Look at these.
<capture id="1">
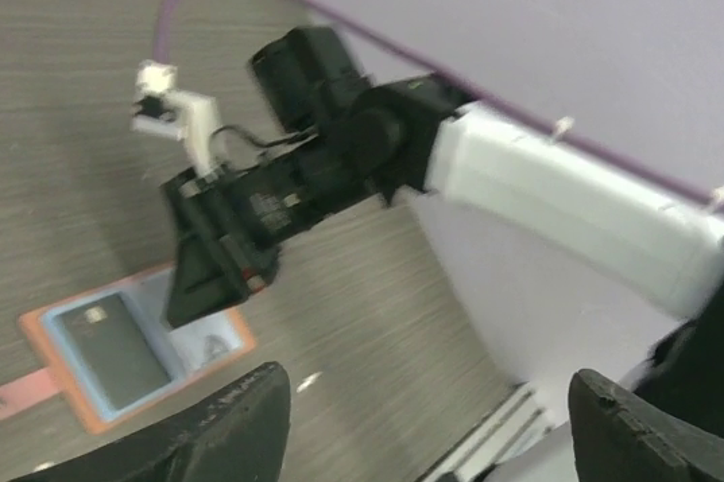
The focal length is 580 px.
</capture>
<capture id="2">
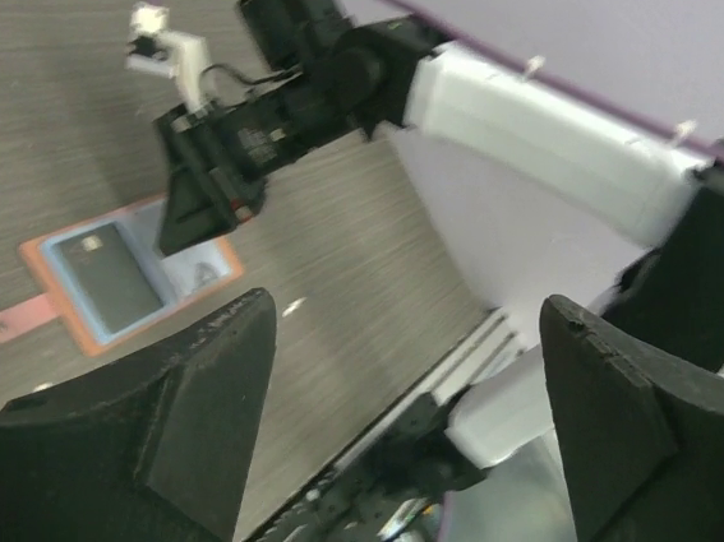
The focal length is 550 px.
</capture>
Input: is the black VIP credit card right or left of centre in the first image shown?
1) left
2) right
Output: 1)
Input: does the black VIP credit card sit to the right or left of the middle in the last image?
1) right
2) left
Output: 2)
